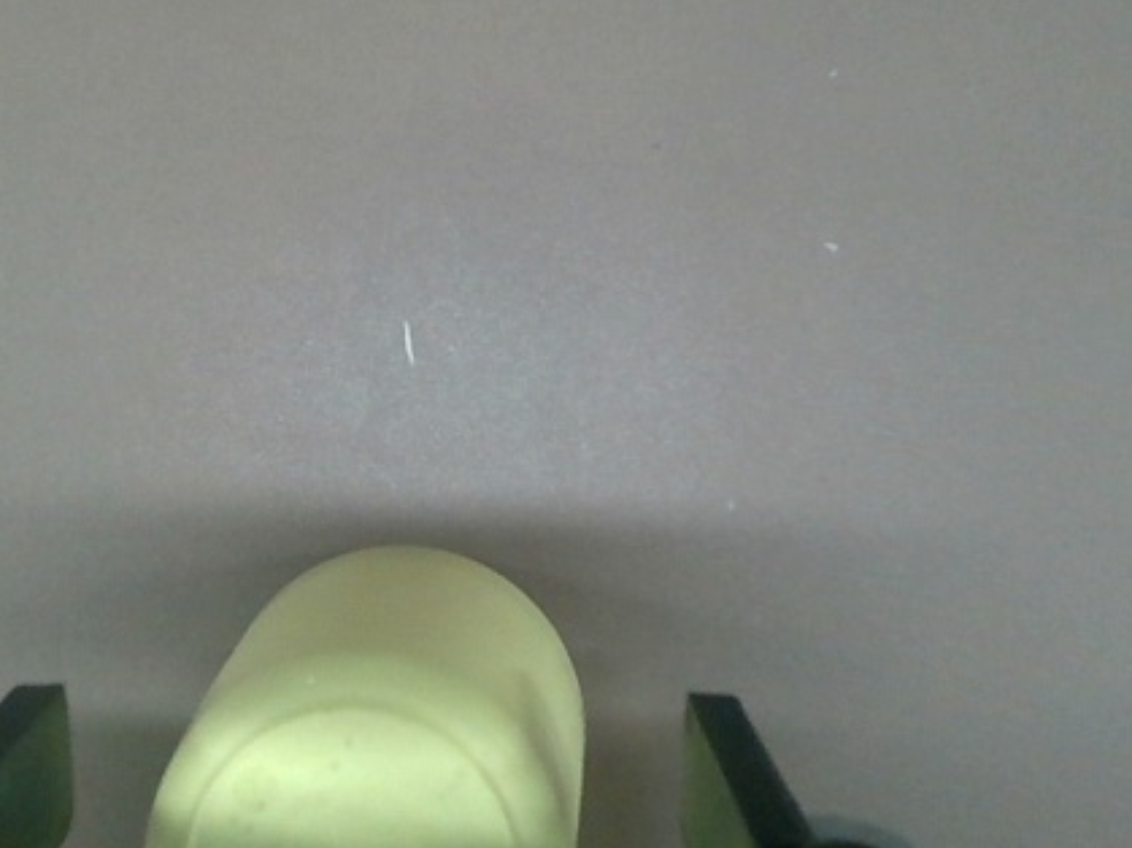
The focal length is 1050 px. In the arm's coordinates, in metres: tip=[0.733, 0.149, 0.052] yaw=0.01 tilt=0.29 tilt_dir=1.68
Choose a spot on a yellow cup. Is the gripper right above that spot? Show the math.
Yellow cup: pixel (368, 806)
Spot straight below the gripper: (386, 719)
Offset right in the picture ≈ 0.000 m
Offset up in the picture ≈ -0.005 m
Picture right, in the arm's axes = (cos(yaw), sin(yaw)) = (cos(0.01), sin(0.01)) = (1.000, 0.010)
Picture up, in the arm's axes = (-sin(yaw), cos(yaw)) = (-0.010, 1.000)
Move = offset right · picture right + offset up · picture up = 0.000 · (1.000, 0.010) + (-0.005) · (-0.010, 1.000) = (0.000, -0.005) m
Goal = tip + move = (0.733, 0.149) + (0.000, -0.005) = (0.733, 0.144) m
Distance to move = √(0.000² + (-0.005)²) = 0.005 m
Lined up (within 0.02 m)? 0.005 < 0.02, so yes
